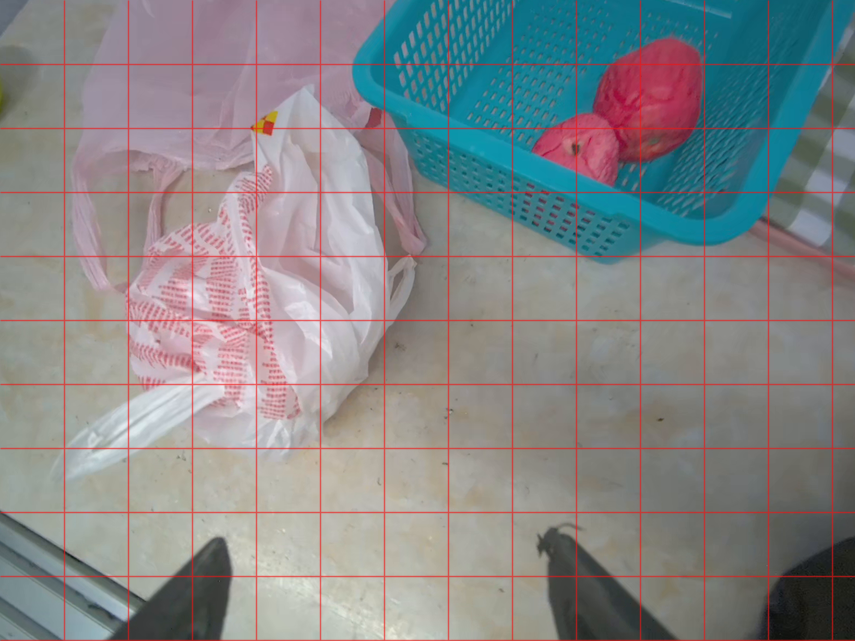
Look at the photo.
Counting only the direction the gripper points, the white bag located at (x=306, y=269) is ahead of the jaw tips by 5.9 in.
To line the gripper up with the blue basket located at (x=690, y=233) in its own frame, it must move 1.8 in up.
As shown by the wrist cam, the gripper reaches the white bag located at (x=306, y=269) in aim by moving up.
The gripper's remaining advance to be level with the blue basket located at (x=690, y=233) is 5.1 in.
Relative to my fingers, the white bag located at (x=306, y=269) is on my left.
